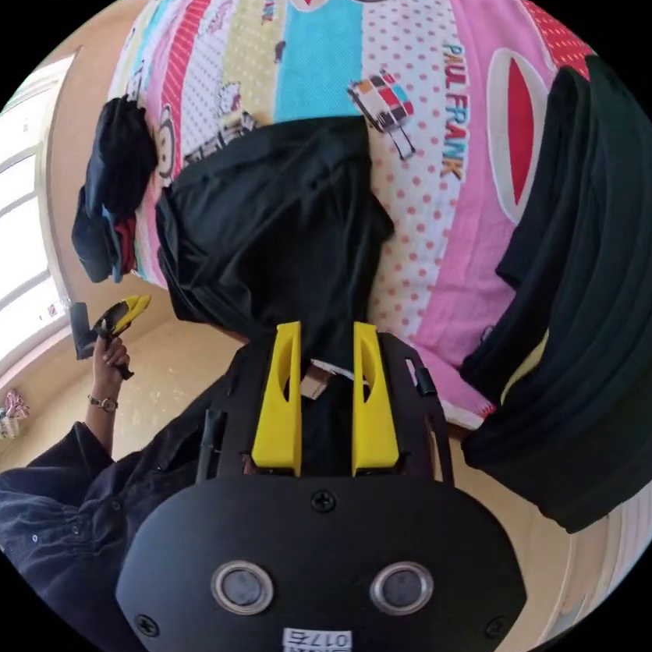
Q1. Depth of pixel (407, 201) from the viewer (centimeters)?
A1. 20.5

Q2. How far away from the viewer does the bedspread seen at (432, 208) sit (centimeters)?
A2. 19.6

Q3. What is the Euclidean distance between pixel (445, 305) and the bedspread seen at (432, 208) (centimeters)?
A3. 10.8

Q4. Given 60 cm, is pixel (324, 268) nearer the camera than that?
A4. yes

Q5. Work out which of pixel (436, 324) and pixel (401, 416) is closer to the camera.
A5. pixel (401, 416)

